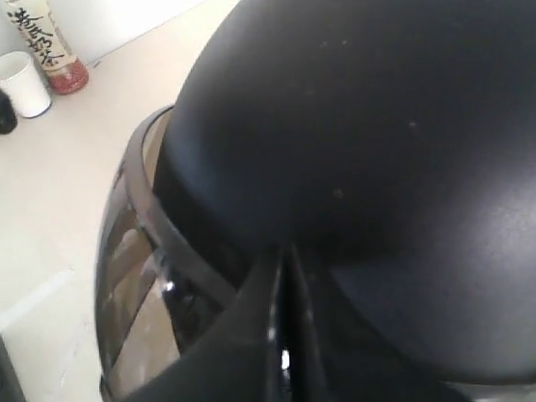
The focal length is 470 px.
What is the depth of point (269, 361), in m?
0.068
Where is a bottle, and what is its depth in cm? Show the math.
Location: (39, 32)
Edge pixels: (25, 39), (54, 20)
Size in the image = √((54 − 25)² + (39 − 20)²) = 35 px
Physical size ≈ 5.2 cm
Depth = focal length × physical size / size in the image = 470 × 5.2 / 35 = 69.8 cm
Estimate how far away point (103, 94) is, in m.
0.824
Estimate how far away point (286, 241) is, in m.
0.112
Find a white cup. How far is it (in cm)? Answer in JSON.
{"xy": [18, 84], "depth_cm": 73.9}
